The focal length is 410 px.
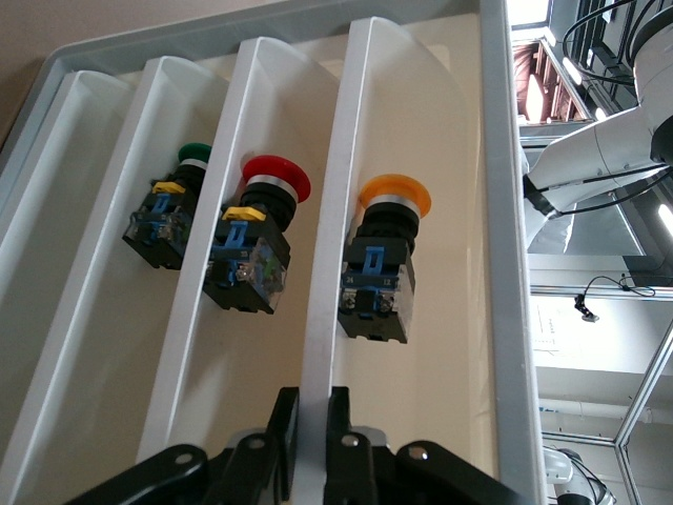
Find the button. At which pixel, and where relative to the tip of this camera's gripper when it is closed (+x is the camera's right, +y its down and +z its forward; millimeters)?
[380,268], offset (27, -58, 0)

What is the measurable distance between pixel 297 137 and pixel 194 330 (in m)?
0.14

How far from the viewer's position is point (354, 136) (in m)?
0.18

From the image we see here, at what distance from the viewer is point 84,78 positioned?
26.9 centimetres

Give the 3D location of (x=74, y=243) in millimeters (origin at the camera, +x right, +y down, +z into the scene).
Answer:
(-169, -9, 258)

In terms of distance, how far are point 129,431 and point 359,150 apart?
7.37 inches

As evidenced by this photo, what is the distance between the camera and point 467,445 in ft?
0.80

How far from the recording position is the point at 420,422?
0.816ft

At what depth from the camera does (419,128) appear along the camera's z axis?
22.3 cm

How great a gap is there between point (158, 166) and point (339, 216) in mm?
141

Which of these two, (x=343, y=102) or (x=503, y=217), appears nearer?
(x=503, y=217)

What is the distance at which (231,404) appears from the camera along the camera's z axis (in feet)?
0.64

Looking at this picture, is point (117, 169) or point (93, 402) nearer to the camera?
point (93, 402)

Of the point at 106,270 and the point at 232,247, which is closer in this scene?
the point at 232,247

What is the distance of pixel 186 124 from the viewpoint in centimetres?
26.9

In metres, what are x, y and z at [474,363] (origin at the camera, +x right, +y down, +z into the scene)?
(0.082, 0.065, 0.248)

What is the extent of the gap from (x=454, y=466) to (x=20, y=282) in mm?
258

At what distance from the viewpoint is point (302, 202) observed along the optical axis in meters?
0.24
